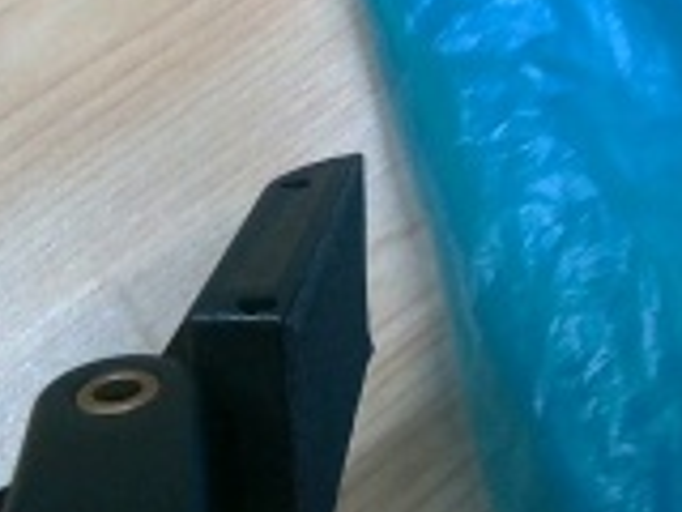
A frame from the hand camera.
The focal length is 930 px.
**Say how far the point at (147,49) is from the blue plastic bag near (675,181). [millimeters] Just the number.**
85

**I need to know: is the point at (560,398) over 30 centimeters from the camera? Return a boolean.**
false

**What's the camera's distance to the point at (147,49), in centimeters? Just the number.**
14.9

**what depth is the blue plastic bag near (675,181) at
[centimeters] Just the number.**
13.9

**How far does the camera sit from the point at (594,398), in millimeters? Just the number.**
128

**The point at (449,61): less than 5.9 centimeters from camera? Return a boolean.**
false

